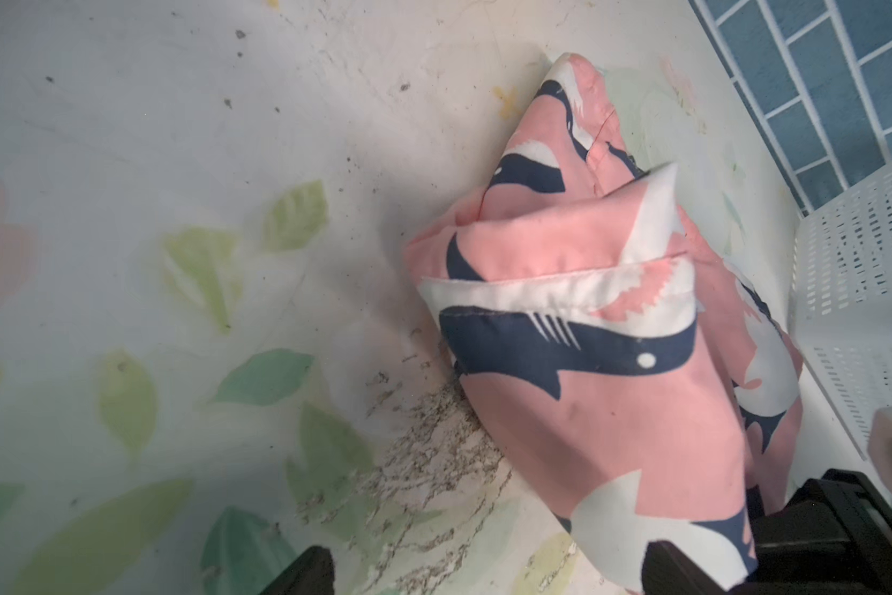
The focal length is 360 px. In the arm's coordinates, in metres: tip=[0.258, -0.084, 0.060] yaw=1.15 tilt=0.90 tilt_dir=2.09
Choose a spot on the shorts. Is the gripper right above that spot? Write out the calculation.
Shorts: pixel (588, 391)
Going straight down, the gripper lands at: (414, 506)
Gap right in the image ~ 0.025 m
Gap up in the image ~ 0.037 m
Image right, in the arm's axes = (cos(yaw), sin(yaw)) = (cos(1.15), sin(1.15)) = (0.408, 0.913)
Image up, in the arm's axes = (-sin(yaw), cos(yaw)) = (-0.913, 0.408)
Move = gap right * image right + gap up * image up = 0.025 * (0.408, 0.913) + 0.037 * (-0.913, 0.408) = (-0.024, 0.038) m
Target = tip + move = (0.258, -0.084) + (-0.024, 0.038) = (0.234, -0.046) m
Length of the move = sqrt((-0.024)**2 + 0.038**2) = 0.045 m
Lined up (within 0.02 m)? 0.045 >= 0.02, so no
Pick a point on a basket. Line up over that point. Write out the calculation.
Basket: pixel (877, 290)
Going straight down, the gripper lands at: (414, 506)
Gap right in the image ~ 0.411 m
Gap up in the image ~ 0.138 m
Image right, in the arm's axes = (cos(yaw), sin(yaw)) = (cos(1.15), sin(1.15)) = (0.408, 0.913)
Image up, in the arm's axes = (-sin(yaw), cos(yaw)) = (-0.913, 0.408)
Move = gap right * image right + gap up * image up = 0.411 * (0.408, 0.913) + 0.138 * (-0.913, 0.408) = (0.042, 0.432) m
Target = tip + move = (0.258, -0.084) + (0.042, 0.432) = (0.300, 0.348) m
Length of the move = sqrt(0.042**2 + 0.432**2) = 0.434 m
Already lined up (within 0.02 m)? 0.434 >= 0.02, so no
